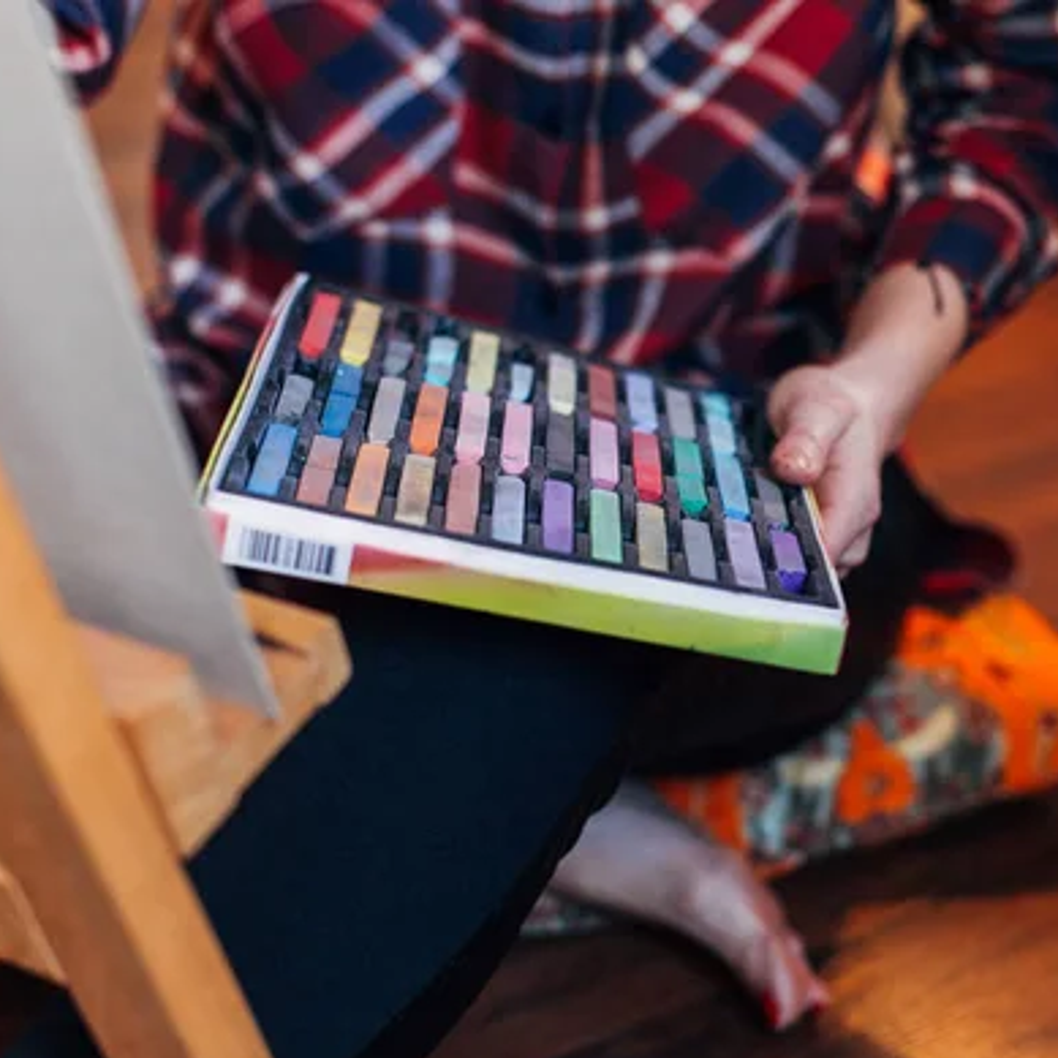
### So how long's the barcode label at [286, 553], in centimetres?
That's around 4.1 centimetres.

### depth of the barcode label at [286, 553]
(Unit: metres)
0.767 metres.

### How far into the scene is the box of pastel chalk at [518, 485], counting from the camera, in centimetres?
That's 83.5 centimetres.

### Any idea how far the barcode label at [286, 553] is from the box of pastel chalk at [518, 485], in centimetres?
roughly 9.9 centimetres

